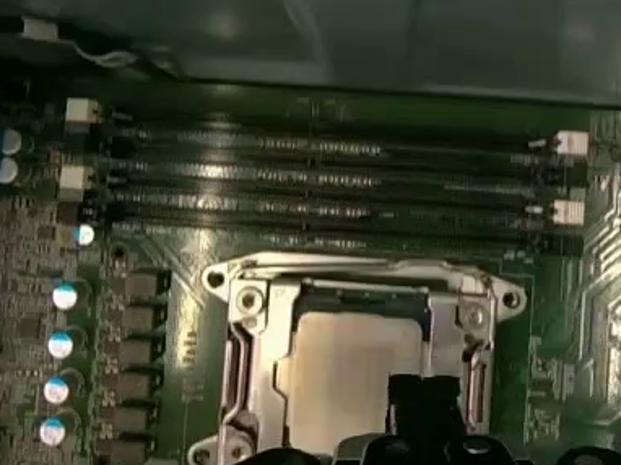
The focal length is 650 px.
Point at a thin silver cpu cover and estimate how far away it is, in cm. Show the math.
Pixel: (322, 329)
Endpoints: (225, 362), (489, 377)
Apparent span = sqrt((489 - 225)^2 + (377 - 362)^2) = 264 px
True span: about 8.1 cm
Depth = focal length * true span / apparent span = 650 * 8.1 / 264 = 19.9 cm
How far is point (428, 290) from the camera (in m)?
0.200
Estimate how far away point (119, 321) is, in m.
0.204
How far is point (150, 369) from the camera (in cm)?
20.0
